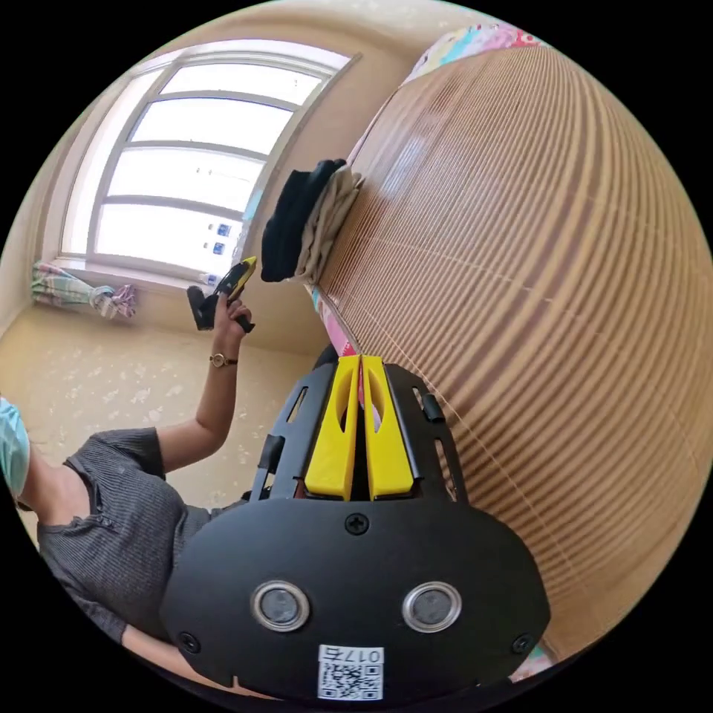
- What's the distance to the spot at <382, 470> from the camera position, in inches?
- It's 2.5in away.
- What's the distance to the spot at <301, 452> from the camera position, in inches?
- It's 2.7in away.
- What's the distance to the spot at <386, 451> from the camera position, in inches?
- It's 2.7in away.
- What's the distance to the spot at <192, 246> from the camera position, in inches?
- It's 43.1in away.
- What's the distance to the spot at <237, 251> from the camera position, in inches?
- It's 46.6in away.
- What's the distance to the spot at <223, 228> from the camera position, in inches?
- It's 43.3in away.
